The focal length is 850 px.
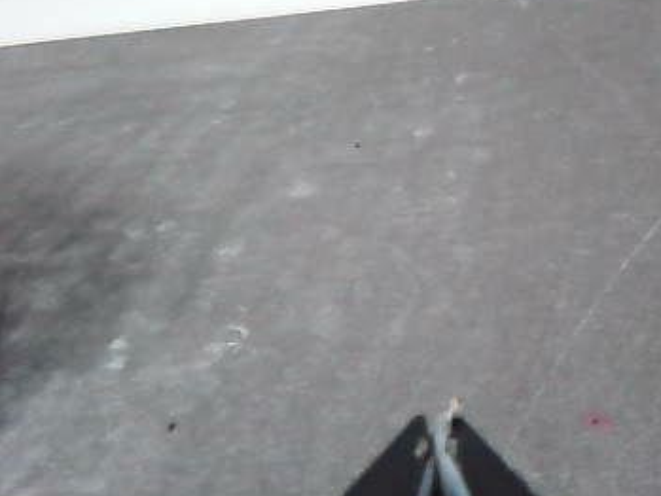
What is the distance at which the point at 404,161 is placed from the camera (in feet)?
1.575

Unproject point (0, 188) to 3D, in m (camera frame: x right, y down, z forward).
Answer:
(-0.201, -0.036, 0.561)

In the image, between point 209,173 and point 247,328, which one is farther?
point 209,173

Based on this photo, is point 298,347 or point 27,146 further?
point 27,146

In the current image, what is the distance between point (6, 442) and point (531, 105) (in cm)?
33.6

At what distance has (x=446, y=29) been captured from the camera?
25.92 inches

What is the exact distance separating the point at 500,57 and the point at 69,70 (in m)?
0.368

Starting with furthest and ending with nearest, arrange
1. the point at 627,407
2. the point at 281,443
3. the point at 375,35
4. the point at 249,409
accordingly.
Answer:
the point at 375,35 → the point at 249,409 → the point at 281,443 → the point at 627,407

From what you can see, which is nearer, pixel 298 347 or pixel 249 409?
pixel 249 409

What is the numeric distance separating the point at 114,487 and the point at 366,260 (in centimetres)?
15.1

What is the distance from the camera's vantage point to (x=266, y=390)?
0.335m

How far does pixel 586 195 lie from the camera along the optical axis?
16.02 inches

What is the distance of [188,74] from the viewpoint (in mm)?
683

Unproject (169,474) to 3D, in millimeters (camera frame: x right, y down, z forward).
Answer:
(-56, 80, 308)

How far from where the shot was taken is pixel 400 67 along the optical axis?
608 millimetres

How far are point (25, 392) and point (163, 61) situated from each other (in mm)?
413

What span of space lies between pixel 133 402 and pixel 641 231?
0.746 feet

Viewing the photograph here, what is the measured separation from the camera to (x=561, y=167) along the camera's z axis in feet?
1.433

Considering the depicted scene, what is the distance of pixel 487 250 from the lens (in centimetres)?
38.5

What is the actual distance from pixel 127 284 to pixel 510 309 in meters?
0.190

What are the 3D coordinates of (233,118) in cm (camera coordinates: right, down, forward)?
(-6.4, -8.7, 58.8)

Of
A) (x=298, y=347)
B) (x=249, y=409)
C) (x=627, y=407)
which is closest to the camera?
(x=627, y=407)

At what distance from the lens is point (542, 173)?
17.13 inches
